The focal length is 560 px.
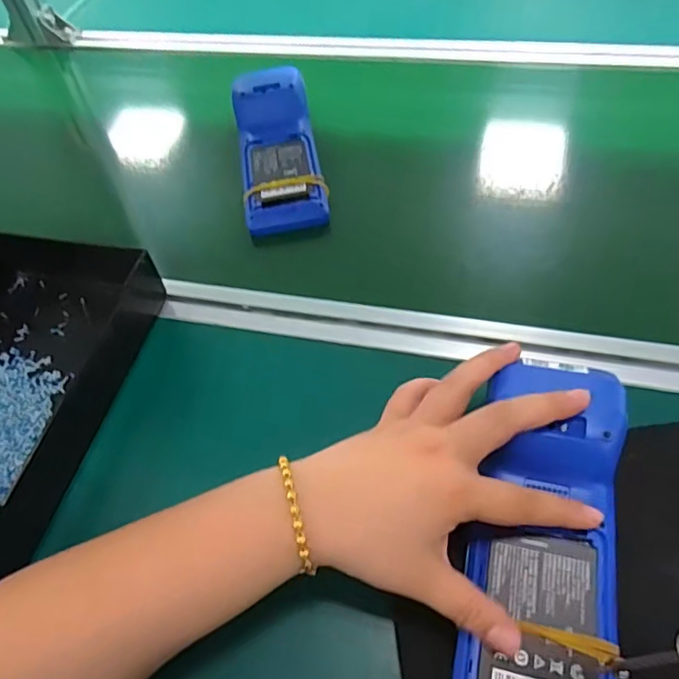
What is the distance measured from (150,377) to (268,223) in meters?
0.19

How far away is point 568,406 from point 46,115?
0.94 metres

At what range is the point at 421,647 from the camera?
12.19 inches

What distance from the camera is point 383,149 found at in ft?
5.04

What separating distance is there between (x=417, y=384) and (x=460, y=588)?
0.12 m

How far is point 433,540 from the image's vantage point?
295 mm

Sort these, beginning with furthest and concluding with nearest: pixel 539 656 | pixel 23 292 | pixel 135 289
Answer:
pixel 23 292 > pixel 135 289 > pixel 539 656

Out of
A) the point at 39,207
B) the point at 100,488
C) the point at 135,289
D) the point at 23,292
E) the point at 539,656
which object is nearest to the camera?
the point at 539,656

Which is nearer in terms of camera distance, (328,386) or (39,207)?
(328,386)

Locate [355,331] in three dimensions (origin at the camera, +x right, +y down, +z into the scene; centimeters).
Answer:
(1.3, -0.7, 48.2)

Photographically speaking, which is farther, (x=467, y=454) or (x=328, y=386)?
(x=328, y=386)

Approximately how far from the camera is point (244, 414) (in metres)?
0.46

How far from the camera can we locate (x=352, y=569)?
289 mm

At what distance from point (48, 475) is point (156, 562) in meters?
0.14

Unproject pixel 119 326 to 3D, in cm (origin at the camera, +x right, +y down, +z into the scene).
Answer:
(-16.9, -1.0, 42.9)

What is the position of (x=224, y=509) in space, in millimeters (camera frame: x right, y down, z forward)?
(-63, 93, 304)

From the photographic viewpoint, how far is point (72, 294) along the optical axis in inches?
19.59

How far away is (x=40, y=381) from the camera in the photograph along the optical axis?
0.44 meters

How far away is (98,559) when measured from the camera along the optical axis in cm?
28.7

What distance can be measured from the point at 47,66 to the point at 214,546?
85.2 centimetres

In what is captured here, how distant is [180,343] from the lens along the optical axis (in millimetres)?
471

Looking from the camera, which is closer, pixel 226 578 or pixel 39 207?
pixel 226 578

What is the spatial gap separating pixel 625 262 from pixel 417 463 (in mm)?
1265
